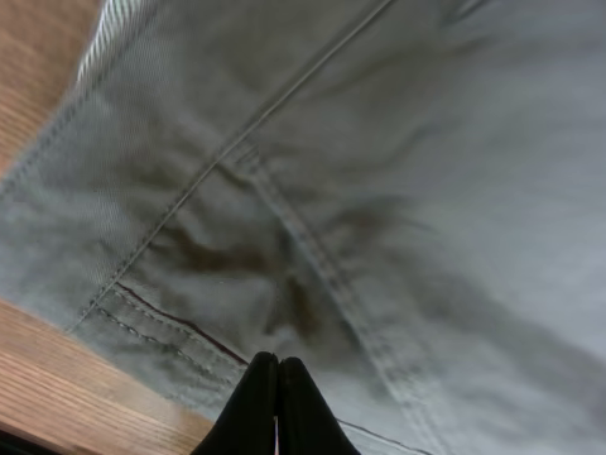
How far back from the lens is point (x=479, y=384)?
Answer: Roughly 0.157 m
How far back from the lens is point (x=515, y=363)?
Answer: Roughly 0.150 m
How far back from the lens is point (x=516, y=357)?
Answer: Roughly 0.149 m
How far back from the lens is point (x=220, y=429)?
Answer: Roughly 0.060 m
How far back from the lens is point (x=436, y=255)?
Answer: Roughly 0.136 m
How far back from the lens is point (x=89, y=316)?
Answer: Roughly 0.175 m
